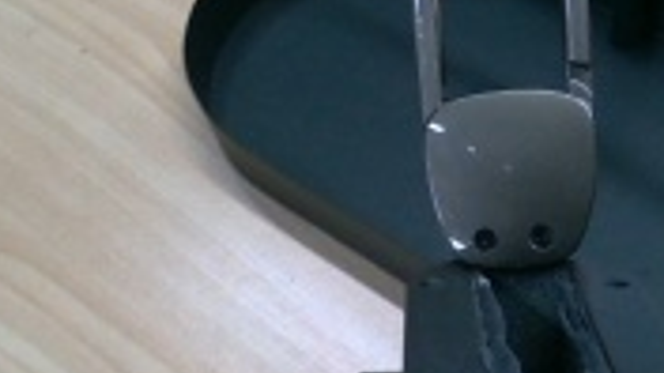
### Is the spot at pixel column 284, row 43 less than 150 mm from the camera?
no

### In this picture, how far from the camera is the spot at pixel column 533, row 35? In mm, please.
around 342 mm

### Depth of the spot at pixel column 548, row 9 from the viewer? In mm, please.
around 350 mm

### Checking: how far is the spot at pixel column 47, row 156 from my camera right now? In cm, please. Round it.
around 35 cm

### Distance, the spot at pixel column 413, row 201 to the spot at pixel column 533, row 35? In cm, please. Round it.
around 9 cm

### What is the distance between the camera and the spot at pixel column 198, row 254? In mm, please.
around 311 mm

